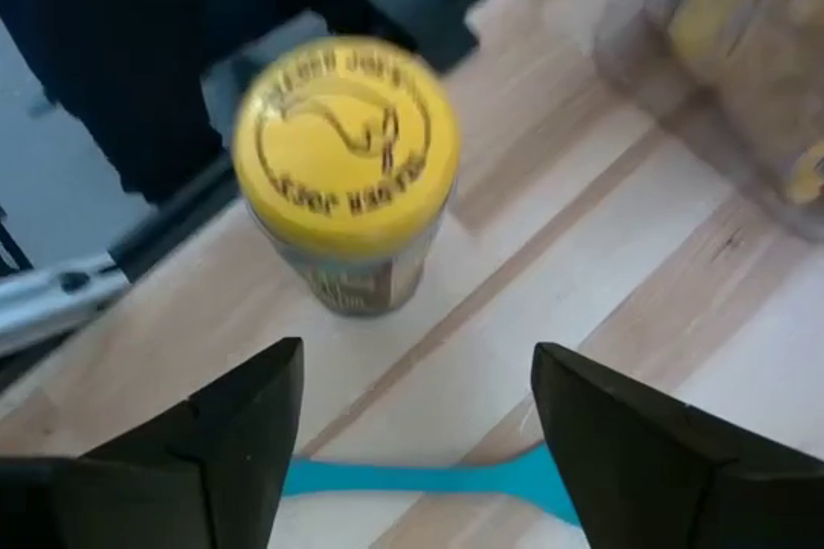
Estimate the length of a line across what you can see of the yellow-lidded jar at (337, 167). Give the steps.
Actual span: about 4.7 cm
Edge pixels: (236, 131), (445, 207)
Apparent span = sqrt((445 - 236)^2 + (207 - 131)^2) = 222 px
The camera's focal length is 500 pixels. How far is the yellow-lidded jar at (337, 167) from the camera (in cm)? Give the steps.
Depth = focal length * actual span / apparent span = 500 * 4.7 / 222 = 10.6 cm
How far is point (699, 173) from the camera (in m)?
0.212
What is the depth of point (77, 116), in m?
0.481
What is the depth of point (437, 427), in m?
0.193
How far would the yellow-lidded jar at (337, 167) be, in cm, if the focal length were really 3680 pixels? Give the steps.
Depth = focal length * actual span / apparent span = 3680 * 4.7 / 222 = 77.9 cm
